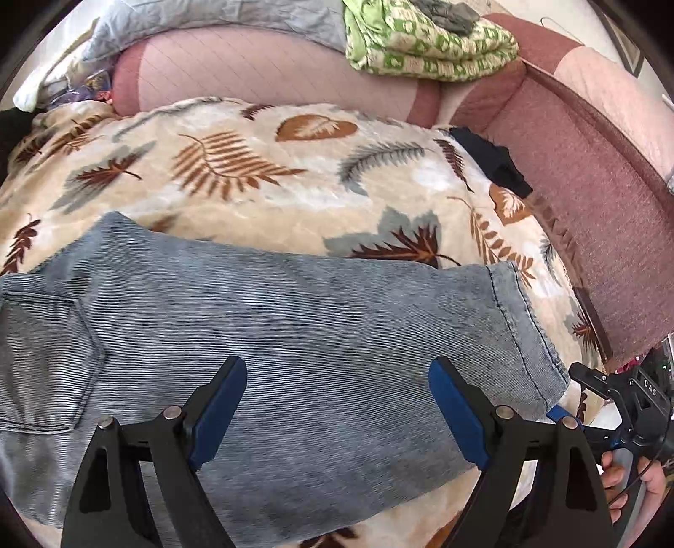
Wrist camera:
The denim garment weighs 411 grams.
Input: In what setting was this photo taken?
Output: It was taken indoors at a pinkish sofa covered with a blanket.
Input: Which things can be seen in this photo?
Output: There are grey-blue jeans, a patterned blanket, a pink sofa, folded fabrics, black cloth, and grippers with a hand holding one.
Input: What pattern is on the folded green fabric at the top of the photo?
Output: White or cream blocky shapes
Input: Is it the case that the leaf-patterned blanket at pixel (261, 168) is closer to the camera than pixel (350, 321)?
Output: no
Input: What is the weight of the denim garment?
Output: 411 grams
